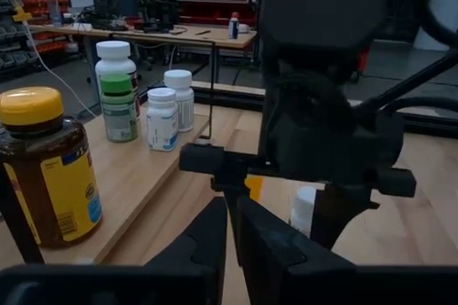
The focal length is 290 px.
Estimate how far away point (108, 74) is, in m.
0.420
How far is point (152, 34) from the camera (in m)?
1.980
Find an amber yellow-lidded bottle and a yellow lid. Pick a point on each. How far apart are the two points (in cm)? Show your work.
Amber yellow-lidded bottle: pixel (39, 142), depth ≈ 21.9 cm
Yellow lid: pixel (27, 105), depth ≈ 20.8 cm
Difference in the image plane ≈ 2.6 cm
Depth difference = 21.9 - 20.8 = 1.1 cm
Distance = √(difference in the image plane² + depth difference²) = √(2.6² + 1.1²) = 2.8 cm
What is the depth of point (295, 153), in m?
0.172
